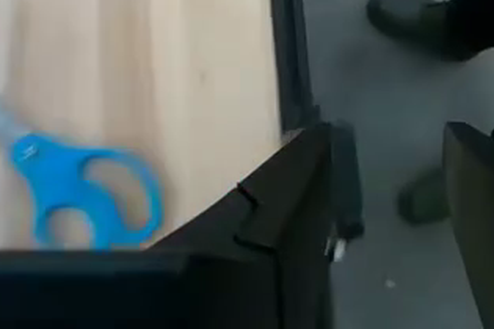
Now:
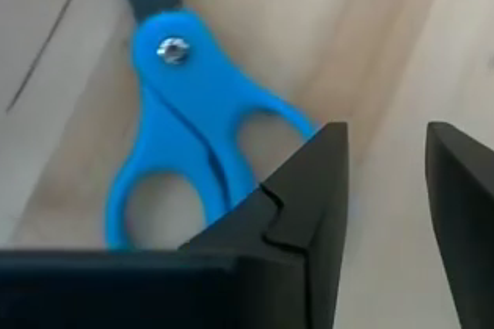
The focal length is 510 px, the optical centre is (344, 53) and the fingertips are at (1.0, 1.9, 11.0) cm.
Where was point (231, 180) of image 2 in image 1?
[90, 195]
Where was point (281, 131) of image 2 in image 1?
[104, 163]
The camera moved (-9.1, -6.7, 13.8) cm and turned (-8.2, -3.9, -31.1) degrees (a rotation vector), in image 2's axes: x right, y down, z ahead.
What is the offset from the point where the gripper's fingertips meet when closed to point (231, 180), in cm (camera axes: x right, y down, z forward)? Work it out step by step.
In image 1: (90, 195)
Lens distortion: small
Corrected for the turn = (90, 195) rotated by (8.2, 3.9, 31.1) degrees = (117, -16)
Disparity in y = -16 - 180 = -196 px
Pixels from centre = -16 - 53 = -69 px
Depth = (focal length * move down - pixels from centre * move ahead) / disparity = (510 * (-6.7) - (-69) * 13.8) / (-196) = (-3417 - (-952.2)) / (-196) = -2464.8 / (-196) = 12.6 cm
Right of the camera = (x - centre x) * depth / focal length = (231 - 344) * 12.6 / 510 = -2.8 cm
Down from the camera = (y - centre y) * depth / focal length = (180 - 53) * 12.6 / 510 = 3.1 cm
Offset = (right, down, depth) - fingertips = (-2.8, 3.1, 12.6) - (1.0, 1.9, 11.0) = (-3.8, 1.2, 1.6) cm
If I closed now, would that point be between the fingertips? maybe
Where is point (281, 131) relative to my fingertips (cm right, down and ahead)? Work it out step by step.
In image 1: (104, 163)
Lens distortion: small
Corrected for the turn = (104, 163) rotated by (8.2, 3.9, 31.1) degrees = (142, -35)
Disparity in y = -35 - 131 = -166 px
Pixels from centre = -35 - 53 = -88 px
Depth = (focal length * move down - pixels from centre * move ahead) / disparity = (510 * (-6.7) - (-88) * 13.8) / (-166) = (-3417 - (-1214.4)) / (-166) = -2202.6 / (-166) = 13.3 cm
Right of the camera = (x - centre x) * depth / focal length = (281 - 344) * 13.3 / 510 = -1.6 cm
Down from the camera = (y - centre y) * depth / focal length = (131 - 53) * 13.3 / 510 = 2.0 cm
Offset = (right, down, depth) - fingertips = (-1.6, 2.0, 13.3) - (1.0, 1.9, 11.0) = (-2.6, 0.1, 2.3) cm
If I closed now, would that point be between the fingertips? no
